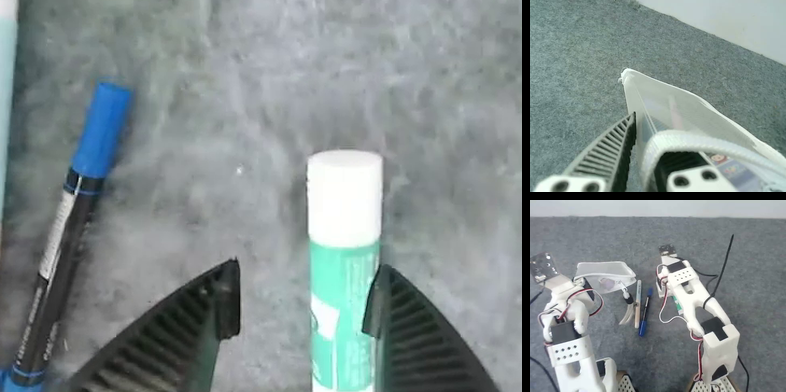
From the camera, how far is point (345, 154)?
13.4 cm
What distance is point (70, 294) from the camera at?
15.9 cm
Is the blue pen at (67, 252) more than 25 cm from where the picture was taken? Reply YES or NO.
NO
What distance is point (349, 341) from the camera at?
13.7 cm
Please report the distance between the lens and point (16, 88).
14.5 cm
